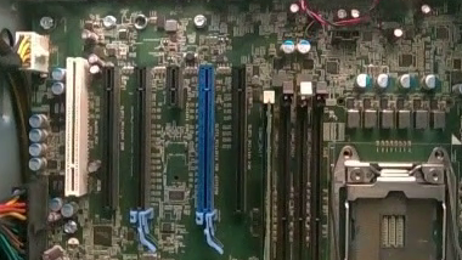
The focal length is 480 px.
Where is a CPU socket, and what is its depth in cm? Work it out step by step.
Location: (394, 225)
Opposite edges: (330, 228), (455, 231)
Apparent span = √((455 − 330)² + (231 − 228)²) = 125 px
Actual span ≈ 7.7 cm
Distance from the camera = focal length × actual span ÷ apparent span = 480 × 7.7 ÷ 125 = 29.6 cm
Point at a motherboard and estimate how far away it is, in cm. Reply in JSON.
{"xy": [237, 152], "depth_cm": 29.7}
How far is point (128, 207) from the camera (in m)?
0.31
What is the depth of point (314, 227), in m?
0.30
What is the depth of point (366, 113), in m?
0.29
